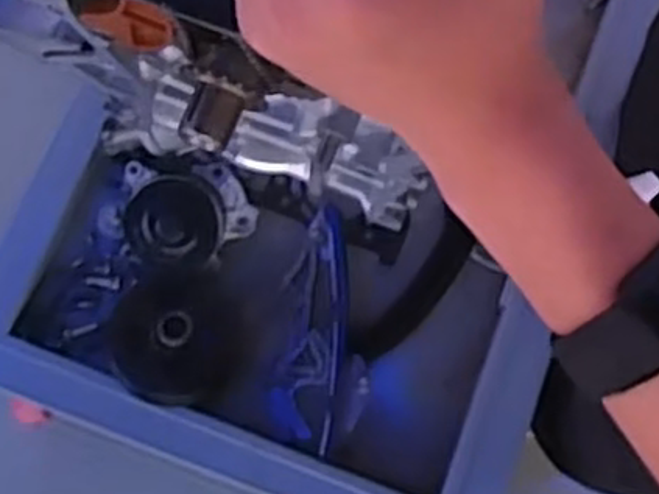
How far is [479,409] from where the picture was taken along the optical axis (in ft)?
3.93

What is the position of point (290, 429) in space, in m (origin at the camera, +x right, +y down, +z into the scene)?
(-0.041, 0.191, 1.109)

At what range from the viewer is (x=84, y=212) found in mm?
1163

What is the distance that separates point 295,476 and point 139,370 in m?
0.20

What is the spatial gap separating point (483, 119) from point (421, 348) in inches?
38.36

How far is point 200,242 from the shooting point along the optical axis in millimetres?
1127

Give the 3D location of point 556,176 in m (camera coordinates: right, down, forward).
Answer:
(0.066, -0.020, 0.298)

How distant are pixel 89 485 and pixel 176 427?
83.9 cm

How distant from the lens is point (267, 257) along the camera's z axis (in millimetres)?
1153

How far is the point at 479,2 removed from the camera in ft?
0.88

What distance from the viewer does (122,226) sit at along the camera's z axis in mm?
1140

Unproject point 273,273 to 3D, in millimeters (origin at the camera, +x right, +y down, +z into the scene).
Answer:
(-62, 29, 1152)

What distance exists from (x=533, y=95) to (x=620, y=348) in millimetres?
77

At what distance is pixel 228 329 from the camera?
1118mm

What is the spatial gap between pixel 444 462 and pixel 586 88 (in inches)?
18.14

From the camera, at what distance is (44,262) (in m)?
1.14

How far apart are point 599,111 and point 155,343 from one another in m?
0.57

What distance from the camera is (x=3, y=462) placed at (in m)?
1.88
